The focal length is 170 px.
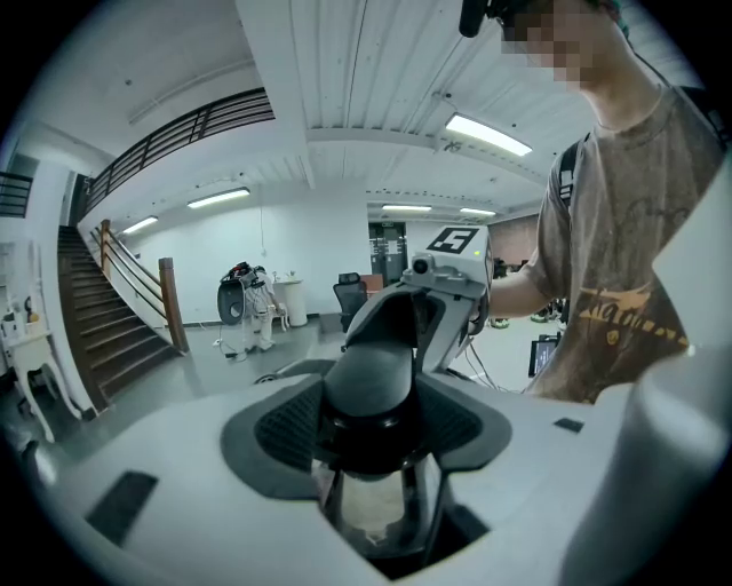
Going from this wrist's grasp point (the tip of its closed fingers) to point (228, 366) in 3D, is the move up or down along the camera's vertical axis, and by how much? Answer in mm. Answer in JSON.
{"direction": "down", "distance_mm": 755}

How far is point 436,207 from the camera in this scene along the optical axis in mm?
4609

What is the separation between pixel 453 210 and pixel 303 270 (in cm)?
467.2

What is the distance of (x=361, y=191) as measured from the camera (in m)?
3.023

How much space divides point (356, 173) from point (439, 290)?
337.7 cm

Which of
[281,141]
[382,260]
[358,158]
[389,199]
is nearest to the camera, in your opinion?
[281,141]

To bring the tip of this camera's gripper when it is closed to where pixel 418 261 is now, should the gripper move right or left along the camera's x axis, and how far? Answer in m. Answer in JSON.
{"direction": "right", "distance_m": 0.052}

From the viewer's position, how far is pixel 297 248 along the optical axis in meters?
2.937

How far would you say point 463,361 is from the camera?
1.792m

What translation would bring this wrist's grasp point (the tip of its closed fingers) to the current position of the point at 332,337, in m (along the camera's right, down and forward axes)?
(-0.595, 0.744, 2.730)

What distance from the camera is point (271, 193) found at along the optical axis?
269.3 cm

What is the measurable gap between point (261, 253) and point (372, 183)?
8.529 feet

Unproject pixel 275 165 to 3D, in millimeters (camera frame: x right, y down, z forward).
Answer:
(-1432, -1955, 2153)

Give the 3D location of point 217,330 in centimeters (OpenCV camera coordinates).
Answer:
(-273.1, 73.4, 253.9)

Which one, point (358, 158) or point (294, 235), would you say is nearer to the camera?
point (358, 158)

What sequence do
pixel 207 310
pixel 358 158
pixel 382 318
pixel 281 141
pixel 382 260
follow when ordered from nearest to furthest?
pixel 382 318, pixel 281 141, pixel 358 158, pixel 207 310, pixel 382 260

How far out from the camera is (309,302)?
10.220ft

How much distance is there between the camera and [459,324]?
13.1cm

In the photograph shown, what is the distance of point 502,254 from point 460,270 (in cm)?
666.0

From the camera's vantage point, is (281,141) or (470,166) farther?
(470,166)

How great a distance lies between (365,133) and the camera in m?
1.651

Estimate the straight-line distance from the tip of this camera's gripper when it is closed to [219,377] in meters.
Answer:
1.984

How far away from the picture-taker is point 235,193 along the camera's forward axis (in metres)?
2.082

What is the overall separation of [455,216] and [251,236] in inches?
232.51

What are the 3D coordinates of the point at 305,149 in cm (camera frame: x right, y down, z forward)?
(-72.2, -167.6, 164.4)

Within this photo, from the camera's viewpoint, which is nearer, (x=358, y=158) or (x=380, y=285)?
(x=358, y=158)

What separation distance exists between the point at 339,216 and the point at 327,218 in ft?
0.692
